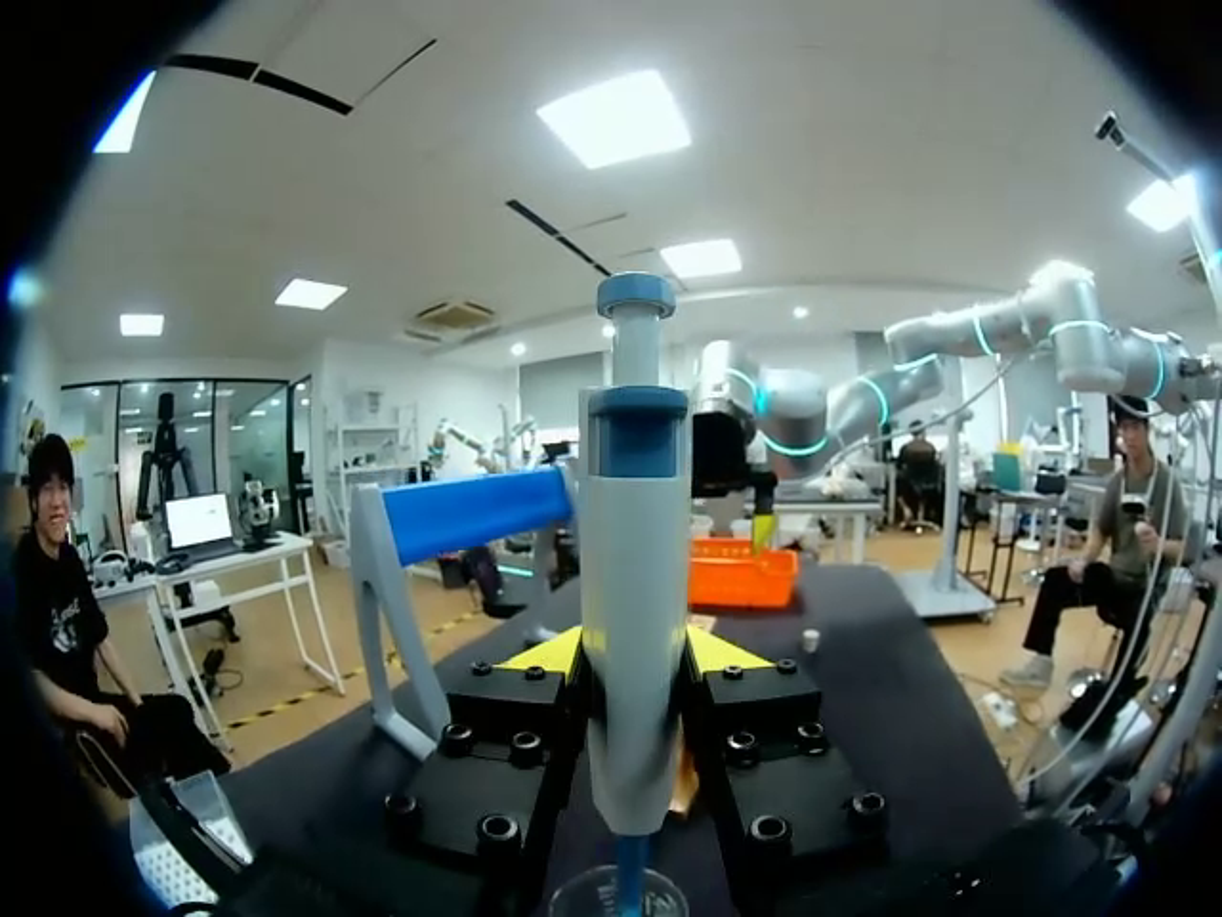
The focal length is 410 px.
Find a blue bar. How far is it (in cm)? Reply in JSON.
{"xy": [440, 516], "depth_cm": 34.2}
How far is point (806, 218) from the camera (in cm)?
227.8
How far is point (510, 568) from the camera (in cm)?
288.3
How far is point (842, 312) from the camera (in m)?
4.032
